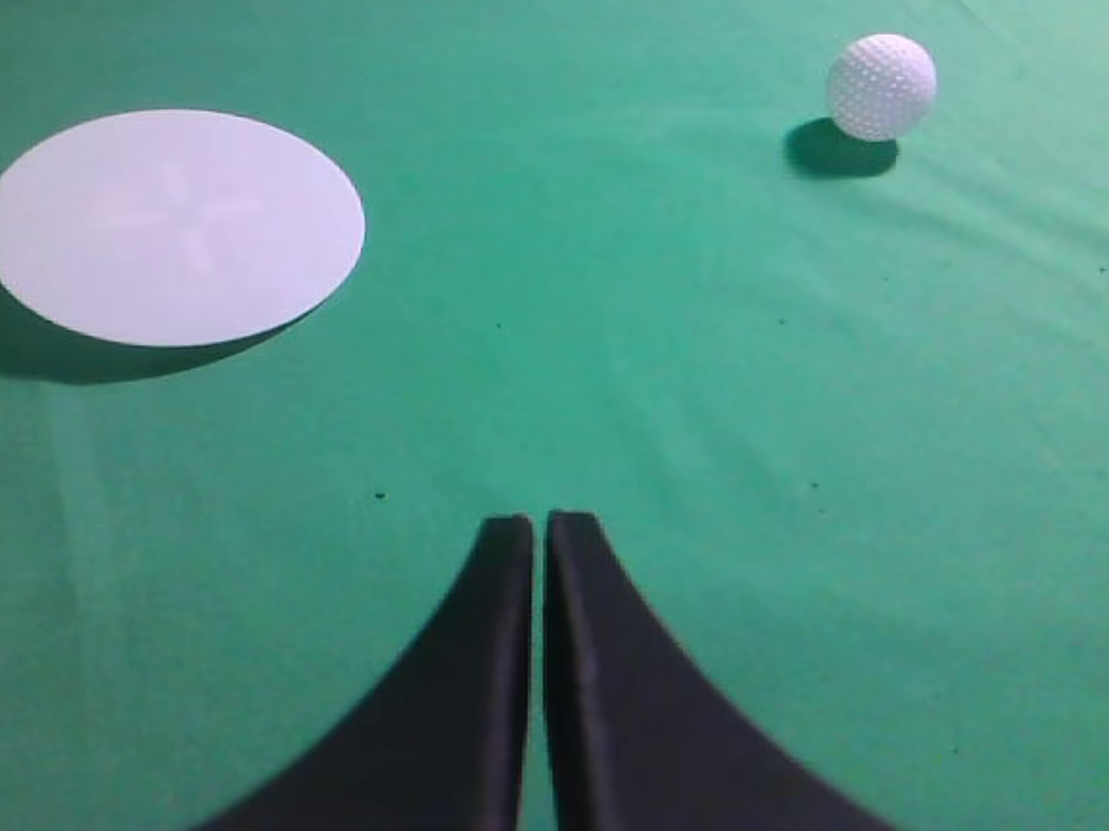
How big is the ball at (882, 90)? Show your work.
True size ≈ 3.8 cm
Opposite edges: (882, 35), (882, 139)
Apparent size = 139 − 35 = 104 px
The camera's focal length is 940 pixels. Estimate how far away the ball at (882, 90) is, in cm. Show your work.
Distance = focal length × true size / apparent size = 940 × 3.8 / 104 = 34.3 cm
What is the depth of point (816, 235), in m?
0.336
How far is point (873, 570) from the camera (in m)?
0.241
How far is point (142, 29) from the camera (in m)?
0.421
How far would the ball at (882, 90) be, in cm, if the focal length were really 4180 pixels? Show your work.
Distance = focal length × true size / apparent size = 4180 × 3.8 / 104 = 152.7 cm
